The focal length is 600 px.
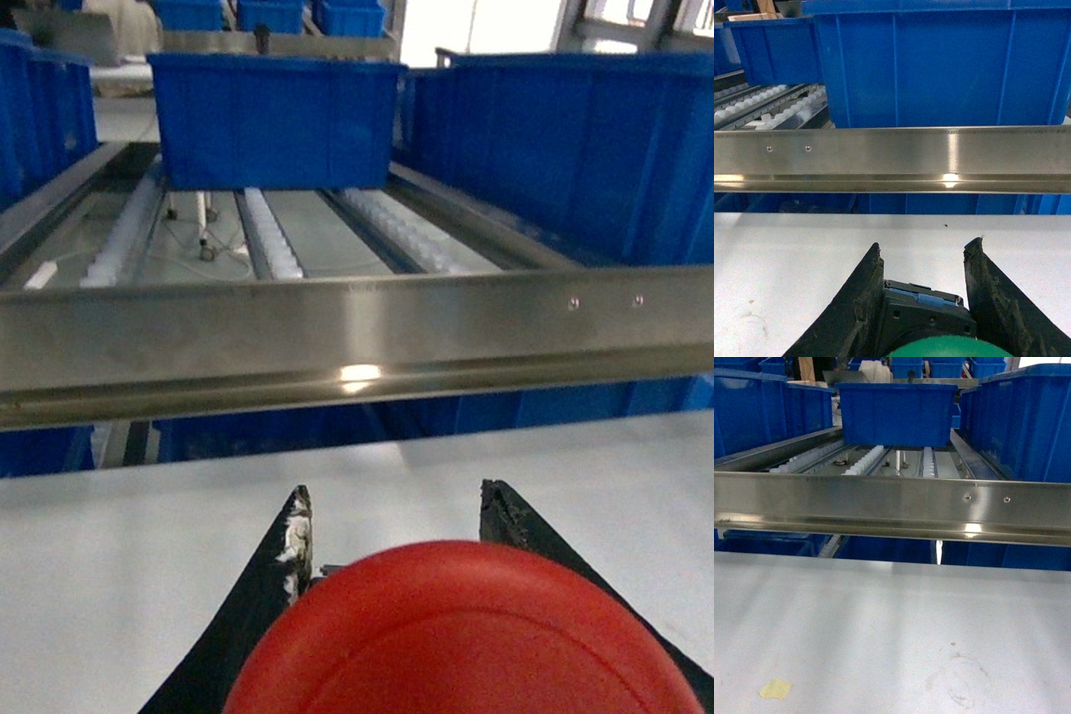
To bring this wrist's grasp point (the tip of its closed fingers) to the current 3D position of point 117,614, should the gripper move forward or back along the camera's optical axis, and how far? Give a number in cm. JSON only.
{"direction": "forward", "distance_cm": 28.1}

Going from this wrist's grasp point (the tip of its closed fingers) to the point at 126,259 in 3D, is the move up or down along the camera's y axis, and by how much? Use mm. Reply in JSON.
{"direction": "up", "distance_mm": 115}

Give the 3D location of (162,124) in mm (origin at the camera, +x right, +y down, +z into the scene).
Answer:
(-258, -311, 804)

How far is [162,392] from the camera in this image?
41.6 cm

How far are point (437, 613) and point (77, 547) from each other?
0.426m

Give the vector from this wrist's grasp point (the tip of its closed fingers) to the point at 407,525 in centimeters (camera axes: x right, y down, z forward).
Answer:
(3.2, 10.6, 36.3)

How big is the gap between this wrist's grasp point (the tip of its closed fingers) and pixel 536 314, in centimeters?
38.6

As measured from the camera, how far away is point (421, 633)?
0.060 m

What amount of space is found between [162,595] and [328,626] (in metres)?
0.380

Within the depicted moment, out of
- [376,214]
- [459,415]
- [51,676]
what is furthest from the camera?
[459,415]

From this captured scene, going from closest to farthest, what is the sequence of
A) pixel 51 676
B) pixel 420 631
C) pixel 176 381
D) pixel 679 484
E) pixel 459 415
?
1. pixel 420 631
2. pixel 51 676
3. pixel 176 381
4. pixel 679 484
5. pixel 459 415

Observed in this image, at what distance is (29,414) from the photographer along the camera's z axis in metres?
0.400

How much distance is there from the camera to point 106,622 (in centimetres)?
37.6

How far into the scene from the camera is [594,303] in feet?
1.529

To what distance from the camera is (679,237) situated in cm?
49.1

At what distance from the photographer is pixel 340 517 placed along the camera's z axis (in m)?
0.463

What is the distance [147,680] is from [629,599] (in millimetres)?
326

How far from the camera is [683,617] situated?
0.416 m

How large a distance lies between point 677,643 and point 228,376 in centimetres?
35.4

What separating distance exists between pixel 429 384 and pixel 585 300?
0.441 feet

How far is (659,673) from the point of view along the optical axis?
61 mm

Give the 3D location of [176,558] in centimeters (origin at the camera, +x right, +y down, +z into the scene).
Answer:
(-12.7, 14.2, 41.9)

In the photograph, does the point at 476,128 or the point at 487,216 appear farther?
the point at 476,128

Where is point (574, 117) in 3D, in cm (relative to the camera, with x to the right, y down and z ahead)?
(20.6, -22.8, 57.7)

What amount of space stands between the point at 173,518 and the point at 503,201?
535 millimetres

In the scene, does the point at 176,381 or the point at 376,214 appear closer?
the point at 176,381

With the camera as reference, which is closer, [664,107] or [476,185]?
[664,107]
